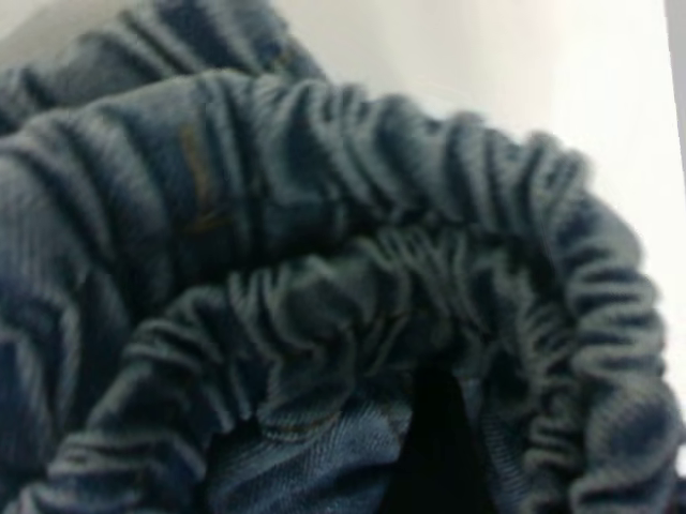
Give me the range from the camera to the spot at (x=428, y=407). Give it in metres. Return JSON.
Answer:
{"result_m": 0.108}
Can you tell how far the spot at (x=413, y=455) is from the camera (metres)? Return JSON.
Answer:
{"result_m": 0.095}
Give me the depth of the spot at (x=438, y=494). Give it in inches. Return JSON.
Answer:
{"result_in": 3.4}
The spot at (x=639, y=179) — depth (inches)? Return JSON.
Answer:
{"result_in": 9.0}
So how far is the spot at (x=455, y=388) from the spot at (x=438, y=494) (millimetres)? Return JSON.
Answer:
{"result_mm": 30}
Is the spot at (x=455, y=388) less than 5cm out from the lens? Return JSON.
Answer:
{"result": false}
